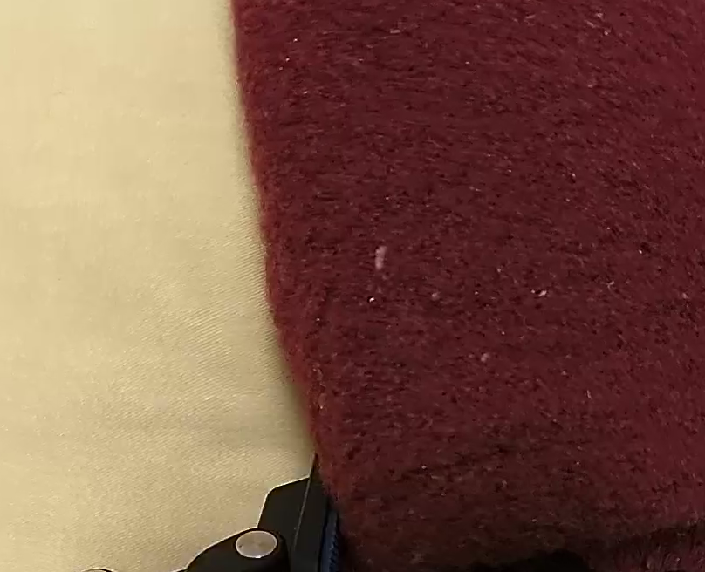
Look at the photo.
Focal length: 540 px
Query: What's the z-distance of point <322, 420> from the camera (cm)?
Result: 8.9 cm.
Query: What's the z-distance of point <233, 466> from the camera (cm)?
Result: 10.4 cm.
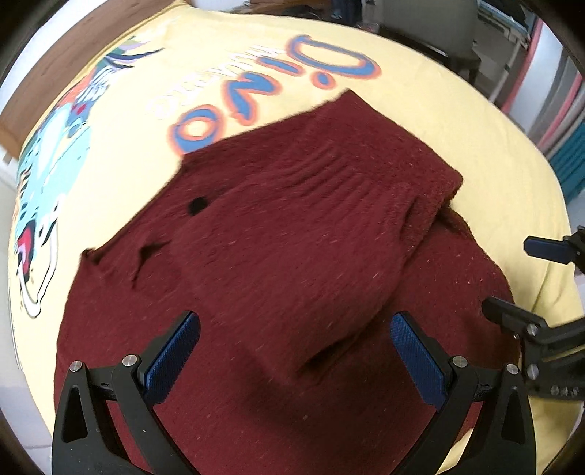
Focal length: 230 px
Query: What's the z-distance of point <274, 126> from the camera (cm)?
Result: 20.3 cm.
Query: What's the z-distance of point <241, 137> from the camera (cm)?
Result: 20.4 cm.
